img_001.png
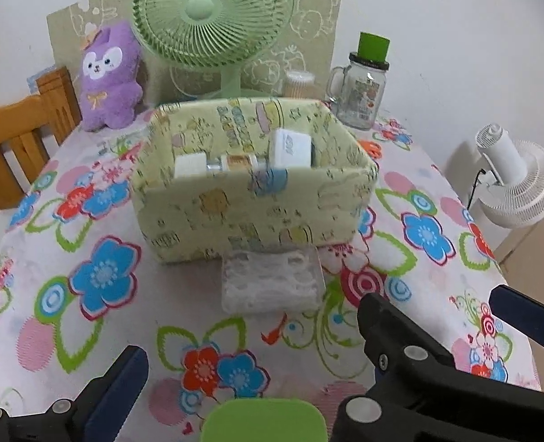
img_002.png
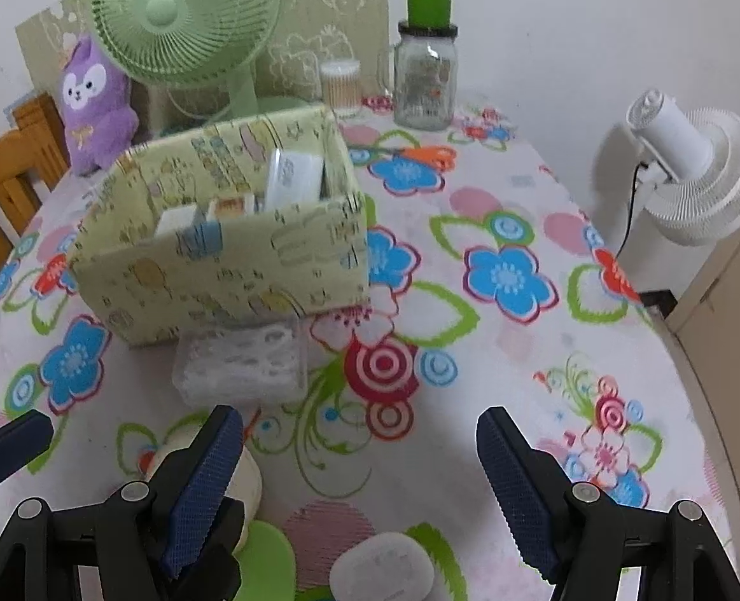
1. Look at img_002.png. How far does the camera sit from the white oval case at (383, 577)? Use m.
approximately 0.159 m
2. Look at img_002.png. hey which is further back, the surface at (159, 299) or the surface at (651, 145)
the surface at (651, 145)
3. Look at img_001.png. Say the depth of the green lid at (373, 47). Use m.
approximately 0.377 m
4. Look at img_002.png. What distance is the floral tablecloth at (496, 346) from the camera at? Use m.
approximately 0.265 m
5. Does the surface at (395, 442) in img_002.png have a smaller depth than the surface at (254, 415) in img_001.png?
no
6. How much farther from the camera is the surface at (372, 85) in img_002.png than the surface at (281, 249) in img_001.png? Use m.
0.293 m
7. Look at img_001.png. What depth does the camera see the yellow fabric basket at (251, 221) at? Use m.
approximately 0.223 m
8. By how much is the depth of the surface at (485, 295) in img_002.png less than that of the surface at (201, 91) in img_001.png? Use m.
0.241 m
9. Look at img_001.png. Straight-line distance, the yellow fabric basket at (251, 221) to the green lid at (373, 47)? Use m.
approximately 0.385 m
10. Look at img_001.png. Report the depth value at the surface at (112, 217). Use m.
approximately 0.289 m
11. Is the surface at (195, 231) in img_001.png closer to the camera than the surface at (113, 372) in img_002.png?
yes
